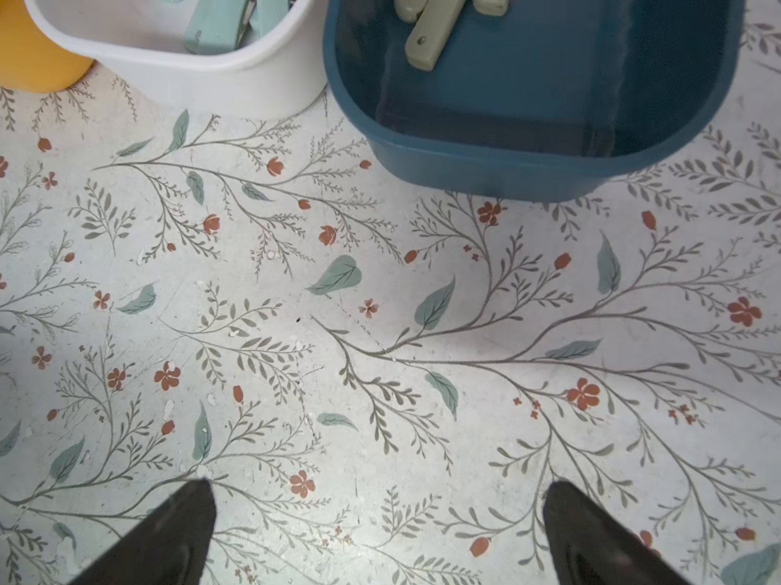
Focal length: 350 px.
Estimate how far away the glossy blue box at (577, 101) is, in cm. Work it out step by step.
True size ≈ 15.0 cm
Opposite edges: (336, 101), (723, 101)
Size in pixels = 723 − 336 = 387 px
Depth = focal length × true size ÷ size in pixels = 350 × 15.0 ÷ 387 = 13.6 cm
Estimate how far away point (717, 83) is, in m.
0.132
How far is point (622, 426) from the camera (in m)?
0.186
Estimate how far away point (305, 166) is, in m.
0.224
